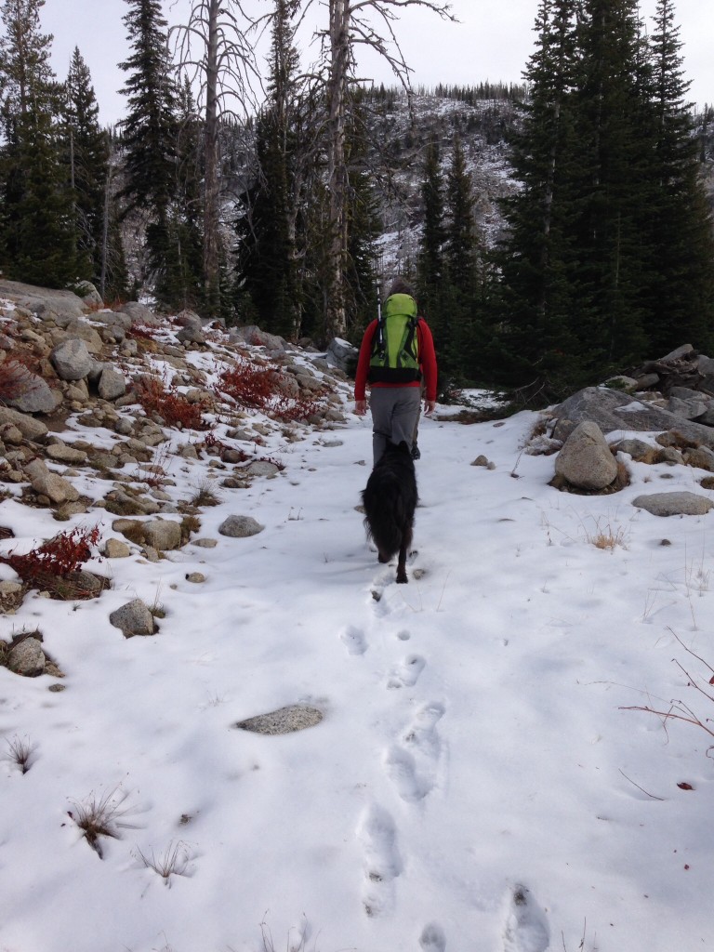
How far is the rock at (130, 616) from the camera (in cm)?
369.3
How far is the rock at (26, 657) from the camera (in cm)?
312.5
